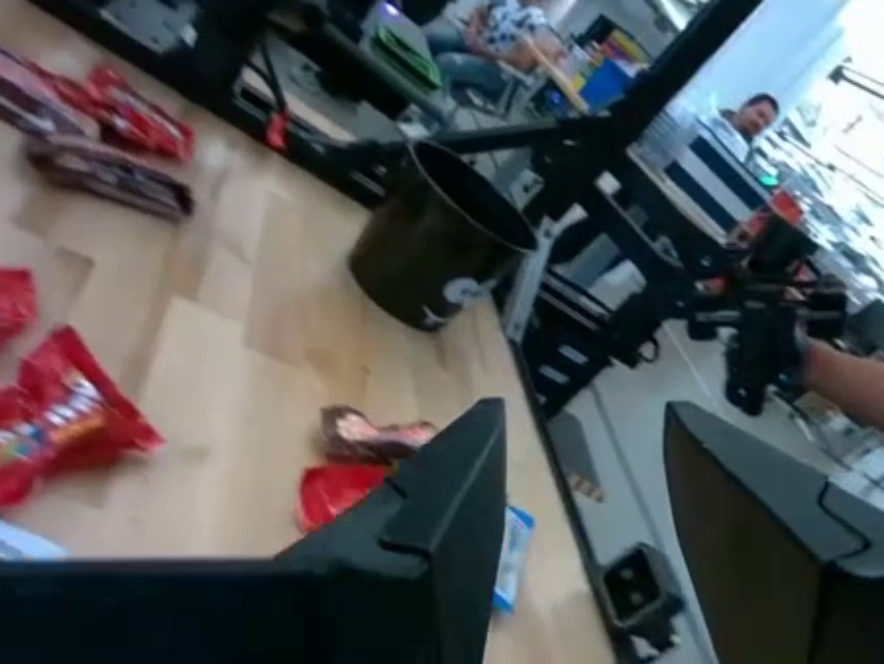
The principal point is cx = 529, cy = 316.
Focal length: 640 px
Question: Along the camera's axes (x right, y down, z forward), how many mm is the dark brown candy bar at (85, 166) from the gripper's fingertips in x, in y, and in z? Make each value positive if it lies on that axis's positive side of the fingertips.
Answer: [-275, -109, 266]

Question: State the position of the red packet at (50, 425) relative to the fingertips of the gripper as x, y, z values in mm, with the camera axes being x right, y down, z forward.
Answer: [-200, 24, 139]

